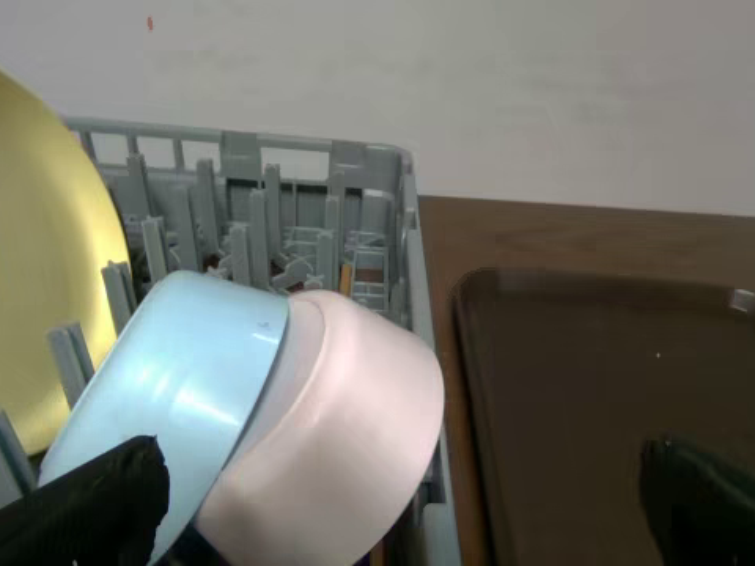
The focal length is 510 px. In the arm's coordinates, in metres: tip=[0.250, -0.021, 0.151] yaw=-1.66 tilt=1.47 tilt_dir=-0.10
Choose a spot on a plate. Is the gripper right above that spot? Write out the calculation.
Plate: at (8, 236)
Going straight down, the gripper lands: below the picture
Gap right in the picture ~ -0.198 m
Gap up in the picture ~ 0.173 m
Picture right, in the arm's axes = (cos(yaw), sin(yaw)) = (cos(-1.66), sin(-1.66)) = (-0.089, -0.996)
Picture up, in the arm's axes = (-sin(yaw), cos(yaw)) = (0.996, -0.089)
Move = gap right * picture right + gap up * picture up = -0.198 * (-0.089, -0.996) + 0.173 * (0.996, -0.089) = (0.190, 0.182) m
New position = tip + move = (0.250, -0.021) + (0.190, 0.182) = (0.440, 0.161) m
Distance to move = sqrt(0.190**2 + 0.182**2) = 0.263 m
Lined up (within 0.02 m)? 0.263 >= 0.02, so no
